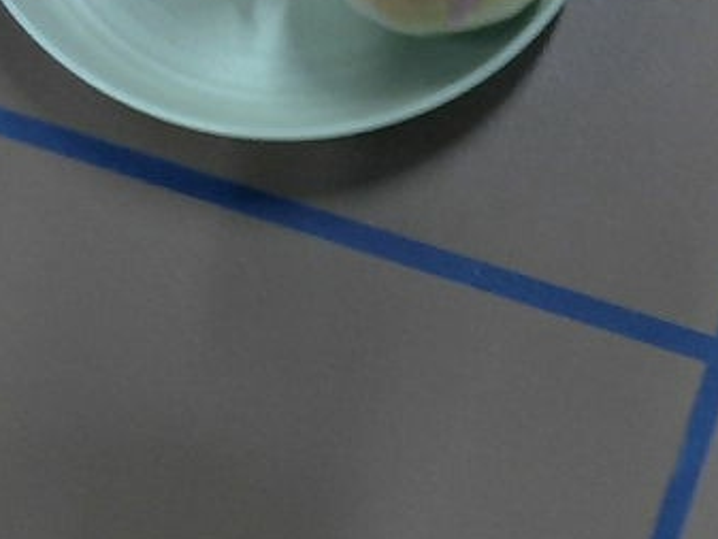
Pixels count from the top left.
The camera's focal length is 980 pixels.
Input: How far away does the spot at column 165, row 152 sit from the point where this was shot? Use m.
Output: I'd estimate 0.35 metres.
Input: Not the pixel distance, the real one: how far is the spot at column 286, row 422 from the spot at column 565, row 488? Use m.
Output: The distance is about 0.10 metres.
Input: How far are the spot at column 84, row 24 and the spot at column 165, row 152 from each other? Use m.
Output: I'd say 0.05 metres.
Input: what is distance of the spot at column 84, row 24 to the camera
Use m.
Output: It's roughly 0.34 metres from the lens.
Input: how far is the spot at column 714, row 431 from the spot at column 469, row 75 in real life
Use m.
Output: Just about 0.15 metres.
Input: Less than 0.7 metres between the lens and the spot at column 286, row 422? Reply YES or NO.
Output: YES
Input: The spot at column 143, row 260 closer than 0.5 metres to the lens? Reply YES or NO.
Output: YES
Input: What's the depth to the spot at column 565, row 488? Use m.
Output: Maybe 0.34 metres.
